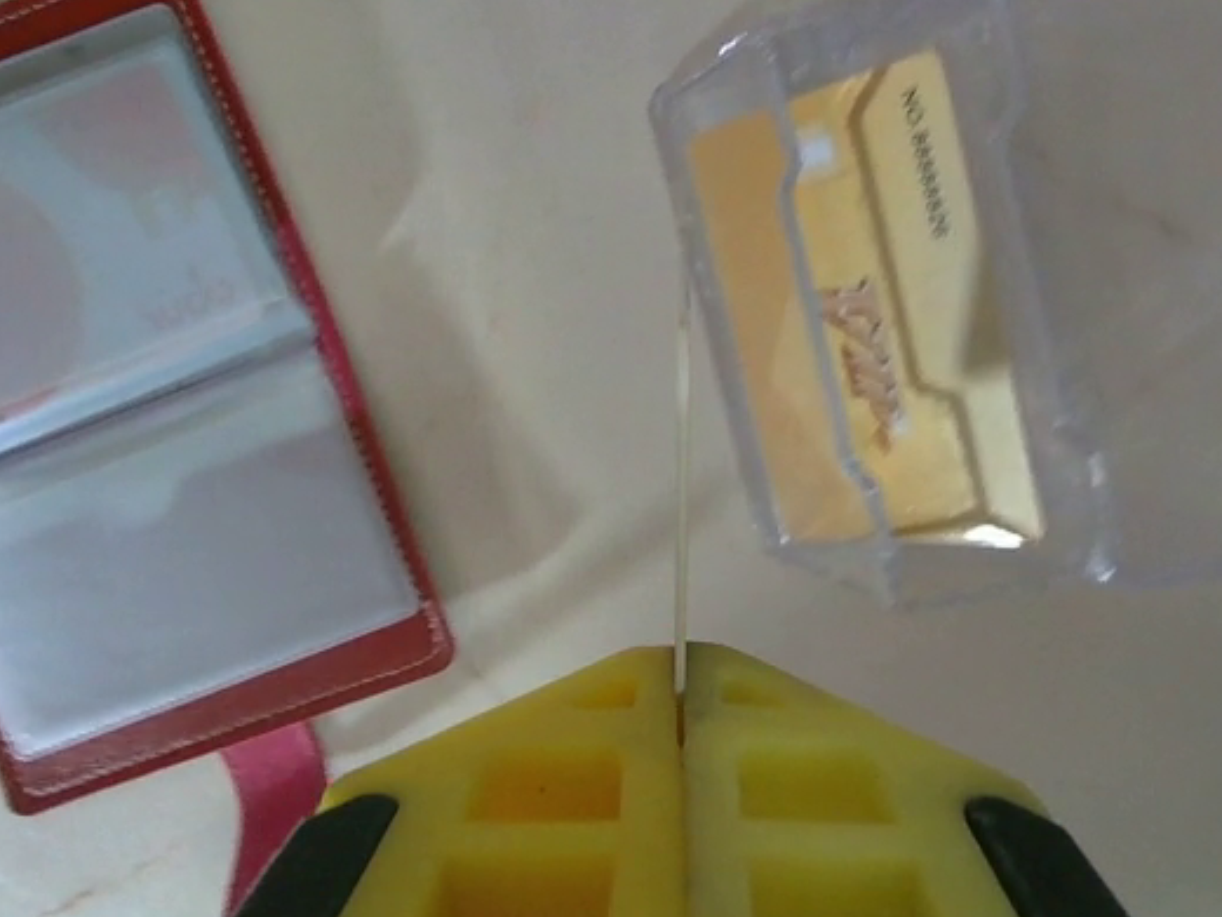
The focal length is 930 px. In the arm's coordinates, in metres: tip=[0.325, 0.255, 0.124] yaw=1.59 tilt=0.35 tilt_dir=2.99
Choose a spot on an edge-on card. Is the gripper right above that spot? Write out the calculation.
Edge-on card: at (680, 483)
Spot straight below the gripper: (647, 460)
Offset right in the image ≈ 0.007 m
Offset up in the image ≈ -0.005 m
Image right, in the arm's axes = (cos(yaw), sin(yaw)) = (cos(1.59), sin(1.59)) = (-0.019, 1.000)
Image up, in the arm's axes = (-sin(yaw), cos(yaw)) = (-1.000, -0.019)
Move = offset right × image right + offset up × image up = 0.007 × (-0.019, 1.000) + (-0.005) × (-1.000, -0.019) = (0.005, 0.007) m
Target = tip + move = (0.325, 0.255) + (0.005, 0.007) = (0.330, 0.262) m
Distance to move = √(0.005² + 0.007²) = 0.009 m
Lined up (within 0.02 m)? 0.009 < 0.02, so yes
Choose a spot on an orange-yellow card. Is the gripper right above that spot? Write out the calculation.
Orange-yellow card: at (861, 339)
Spot straight below the gripper: (647, 460)
Offset right in the image ≈ 0.038 m
Offset up in the image ≈ 0.028 m
Image right, in the arm's axes = (cos(yaw), sin(yaw)) = (cos(1.59), sin(1.59)) = (-0.019, 1.000)
Image up, in the arm's axes = (-sin(yaw), cos(yaw)) = (-1.000, -0.019)
Move = offset right × image right + offset up × image up = 0.038 × (-0.019, 1.000) + 0.028 × (-1.000, -0.019) = (-0.029, 0.037) m
Target = tip + move = (0.325, 0.255) + (-0.029, 0.037) = (0.296, 0.292) m
Distance to move = √((-0.029)² + 0.037²) = 0.047 m
Lined up (within 0.02 m)? 0.047 ≥ 0.02, so no
